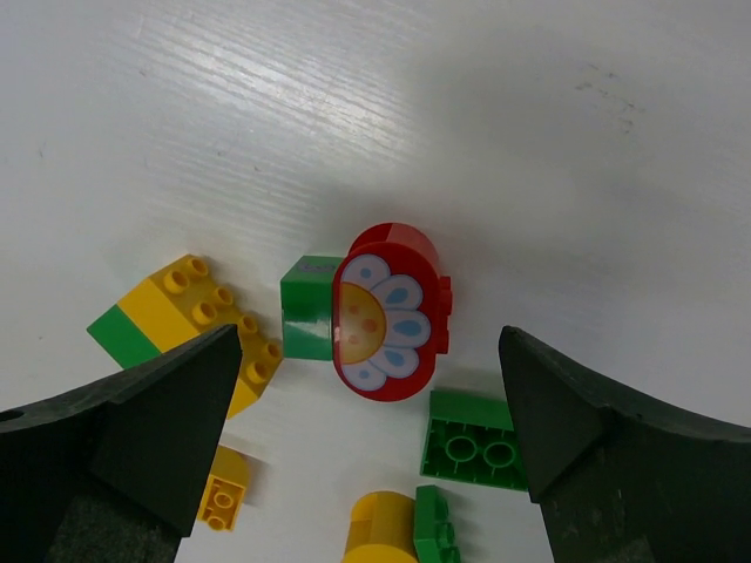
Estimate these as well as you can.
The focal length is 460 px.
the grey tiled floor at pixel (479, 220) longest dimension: can't see any grey tiled floor
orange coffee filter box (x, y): not found
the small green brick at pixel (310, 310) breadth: 1.8 cm
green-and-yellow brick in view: true
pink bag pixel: not in frame
